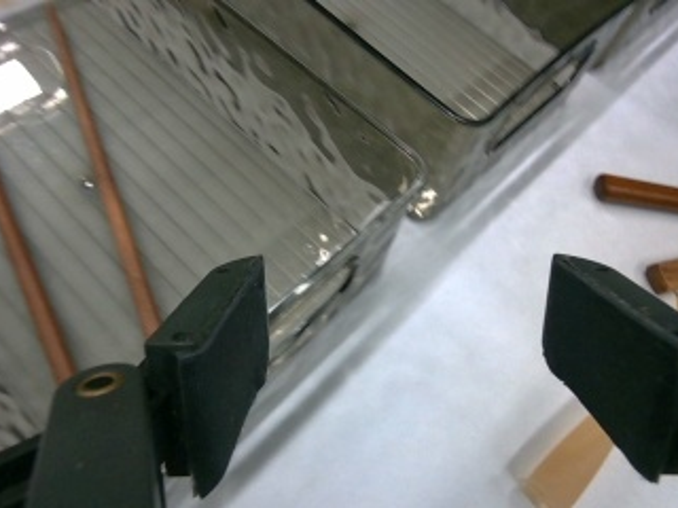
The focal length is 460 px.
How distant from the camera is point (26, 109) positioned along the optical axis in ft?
0.806

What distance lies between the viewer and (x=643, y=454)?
0.232 ft

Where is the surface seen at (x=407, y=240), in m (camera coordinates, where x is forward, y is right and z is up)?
(0.232, 0.035, 0.007)

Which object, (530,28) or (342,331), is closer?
(342,331)

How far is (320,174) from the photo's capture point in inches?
8.46

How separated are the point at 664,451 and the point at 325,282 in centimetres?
10.2

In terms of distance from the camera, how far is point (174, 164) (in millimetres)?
238

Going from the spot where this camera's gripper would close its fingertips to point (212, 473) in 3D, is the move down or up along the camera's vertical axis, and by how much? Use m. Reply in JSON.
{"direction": "down", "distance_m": 0.027}

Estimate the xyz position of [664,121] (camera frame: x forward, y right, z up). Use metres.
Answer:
(0.289, 0.216, 0.088)

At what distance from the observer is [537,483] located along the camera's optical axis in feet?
0.594

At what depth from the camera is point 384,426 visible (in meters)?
0.192

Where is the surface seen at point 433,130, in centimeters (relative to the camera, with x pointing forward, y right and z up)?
(18.1, 3.8, 4.9)

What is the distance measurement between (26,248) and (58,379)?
2.51 inches

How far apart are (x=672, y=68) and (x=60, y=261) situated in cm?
40.1

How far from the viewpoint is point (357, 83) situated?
198mm

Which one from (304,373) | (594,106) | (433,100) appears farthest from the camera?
(594,106)

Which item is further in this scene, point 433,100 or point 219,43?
point 219,43

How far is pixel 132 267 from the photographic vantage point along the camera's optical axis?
20.7cm

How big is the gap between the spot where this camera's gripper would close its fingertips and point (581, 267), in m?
0.040

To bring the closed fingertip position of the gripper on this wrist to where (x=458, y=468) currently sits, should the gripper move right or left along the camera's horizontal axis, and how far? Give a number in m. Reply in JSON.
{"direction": "right", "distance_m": 0.032}

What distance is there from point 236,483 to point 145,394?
0.133m

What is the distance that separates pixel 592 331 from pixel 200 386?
68 mm

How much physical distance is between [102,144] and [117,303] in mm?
87

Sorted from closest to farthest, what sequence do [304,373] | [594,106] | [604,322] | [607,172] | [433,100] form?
[604,322]
[433,100]
[304,373]
[607,172]
[594,106]

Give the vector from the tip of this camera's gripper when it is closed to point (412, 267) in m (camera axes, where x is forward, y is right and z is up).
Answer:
(0.113, 0.019, 0.001)

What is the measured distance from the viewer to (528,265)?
9.13 inches

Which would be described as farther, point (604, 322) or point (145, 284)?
point (145, 284)
